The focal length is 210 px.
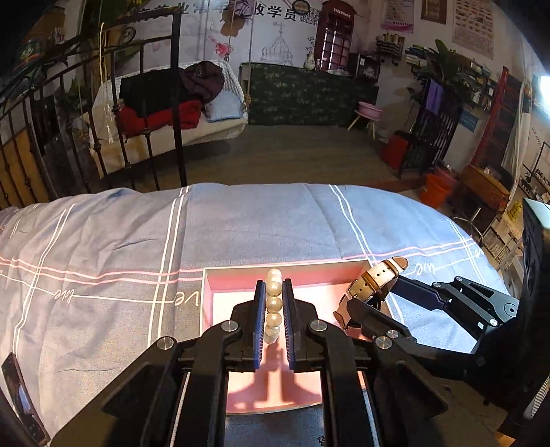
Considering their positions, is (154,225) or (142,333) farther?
(154,225)

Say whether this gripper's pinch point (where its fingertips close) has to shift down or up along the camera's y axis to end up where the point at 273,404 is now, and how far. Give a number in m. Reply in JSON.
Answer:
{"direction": "down", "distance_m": 0.140}

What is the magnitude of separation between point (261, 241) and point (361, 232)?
0.581ft

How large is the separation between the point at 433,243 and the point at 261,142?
1.81 m

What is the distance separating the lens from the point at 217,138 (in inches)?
49.82

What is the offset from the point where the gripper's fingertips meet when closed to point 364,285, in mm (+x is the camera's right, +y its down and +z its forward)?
(75, 10, 31)

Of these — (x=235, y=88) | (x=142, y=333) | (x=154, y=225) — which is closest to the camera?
(x=142, y=333)

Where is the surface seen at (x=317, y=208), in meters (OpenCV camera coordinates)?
(0.078, -0.043, 0.382)

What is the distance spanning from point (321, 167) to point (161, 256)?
1.53 m

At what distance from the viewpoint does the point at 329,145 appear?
6.435 ft

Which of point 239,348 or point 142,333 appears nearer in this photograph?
point 239,348

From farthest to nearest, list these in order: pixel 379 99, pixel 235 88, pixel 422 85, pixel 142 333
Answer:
pixel 379 99, pixel 422 85, pixel 235 88, pixel 142 333

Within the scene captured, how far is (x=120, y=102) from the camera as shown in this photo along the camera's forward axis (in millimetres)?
957

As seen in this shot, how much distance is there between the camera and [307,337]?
72mm

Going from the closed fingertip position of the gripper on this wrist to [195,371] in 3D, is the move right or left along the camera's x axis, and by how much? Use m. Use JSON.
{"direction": "left", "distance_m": 0.023}

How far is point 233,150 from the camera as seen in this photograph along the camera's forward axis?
167.7cm

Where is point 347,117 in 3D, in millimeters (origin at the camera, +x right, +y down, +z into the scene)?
(980, -1544, 2438)

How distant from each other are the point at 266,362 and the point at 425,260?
12.49 inches

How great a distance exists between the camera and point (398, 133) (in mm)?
1640

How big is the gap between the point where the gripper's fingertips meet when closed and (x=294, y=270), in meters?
0.11

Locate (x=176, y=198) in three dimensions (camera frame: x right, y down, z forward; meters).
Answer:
(-0.178, -0.059, 0.351)

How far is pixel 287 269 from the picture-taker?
0.763 feet

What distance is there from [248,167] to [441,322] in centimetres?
147.8

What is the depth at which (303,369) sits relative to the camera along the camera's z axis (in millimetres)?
61

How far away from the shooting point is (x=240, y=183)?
135.1 centimetres

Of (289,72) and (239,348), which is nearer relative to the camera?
(239,348)

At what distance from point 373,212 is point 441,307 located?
0.29 m
